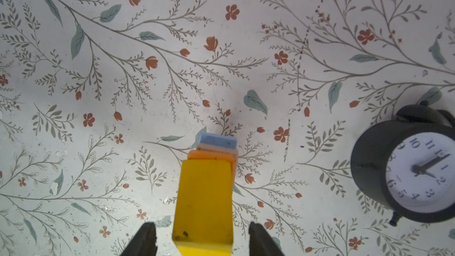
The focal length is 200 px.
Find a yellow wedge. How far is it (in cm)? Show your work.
Position in the image: (204, 210)
Endpoints: (176, 208), (231, 211)
Apparent size = sqrt((231 - 176)**2 + (211 - 208)**2) = 55 px
Physical size ~ 3.2 cm
Depth = focal length * physical size / apparent size = 200 * 3.2 / 55 = 11.6 cm
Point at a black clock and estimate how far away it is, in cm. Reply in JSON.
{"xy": [416, 169], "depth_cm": 19.0}
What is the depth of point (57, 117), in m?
0.26
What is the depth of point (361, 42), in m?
0.22
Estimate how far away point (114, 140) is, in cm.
25.2
